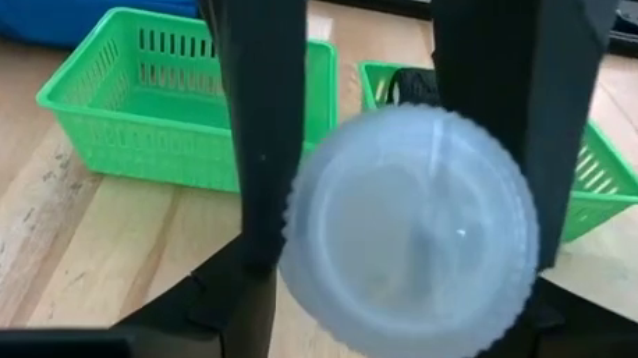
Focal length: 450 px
Point (131, 279) is it farther from camera than point (542, 195)?
Options: Yes | No
Yes
How far is point (3, 152) from where the picture was taken?
Options: 25.6 centimeters | 44.4 centimeters | 77.0 centimeters
25.6 centimeters
Find the distance between point (20, 219) and the camera.
Options: 22.8 centimeters | 13.5 centimeters
22.8 centimeters
